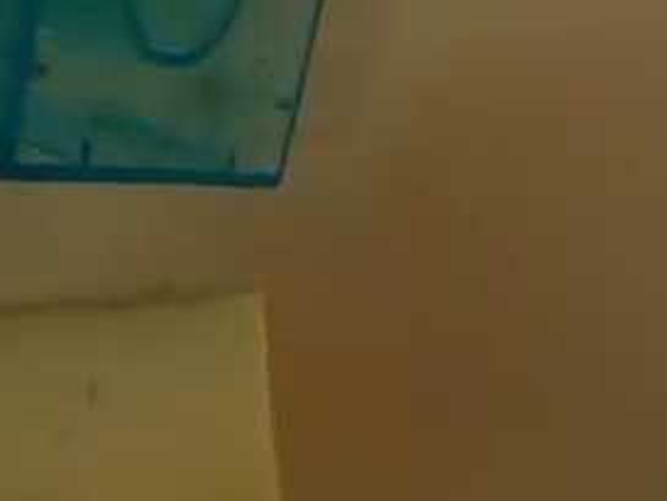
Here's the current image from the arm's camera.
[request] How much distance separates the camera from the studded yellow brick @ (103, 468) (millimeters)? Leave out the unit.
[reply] 91
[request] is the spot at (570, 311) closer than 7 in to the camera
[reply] yes
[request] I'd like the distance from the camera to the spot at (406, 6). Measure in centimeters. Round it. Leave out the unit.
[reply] 9
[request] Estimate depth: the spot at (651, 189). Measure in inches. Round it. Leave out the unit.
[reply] 4
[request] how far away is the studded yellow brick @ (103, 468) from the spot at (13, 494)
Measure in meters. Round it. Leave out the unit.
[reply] 0.01
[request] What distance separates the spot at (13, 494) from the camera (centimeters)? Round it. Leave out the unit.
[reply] 9
